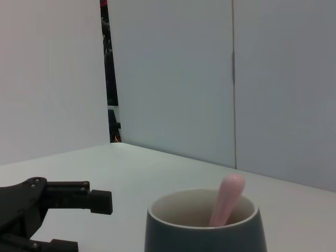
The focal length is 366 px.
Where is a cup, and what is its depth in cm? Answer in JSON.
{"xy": [206, 248], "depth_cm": 23.2}
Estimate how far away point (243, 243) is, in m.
0.234
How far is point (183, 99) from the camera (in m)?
0.726
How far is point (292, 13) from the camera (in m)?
0.504
